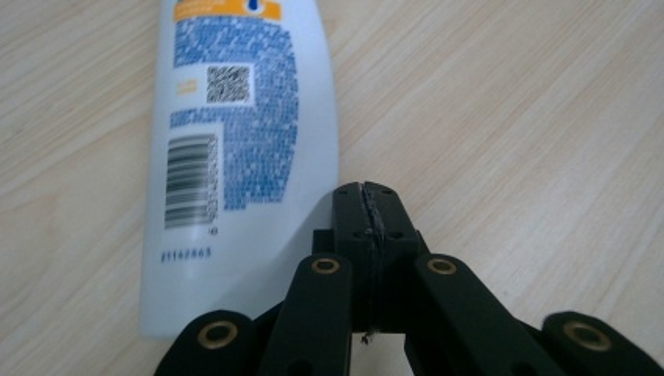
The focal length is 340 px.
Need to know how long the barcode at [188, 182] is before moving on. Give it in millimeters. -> 25 millimeters
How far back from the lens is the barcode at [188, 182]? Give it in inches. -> 3.7 inches
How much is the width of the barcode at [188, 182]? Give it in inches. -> 0.6 inches
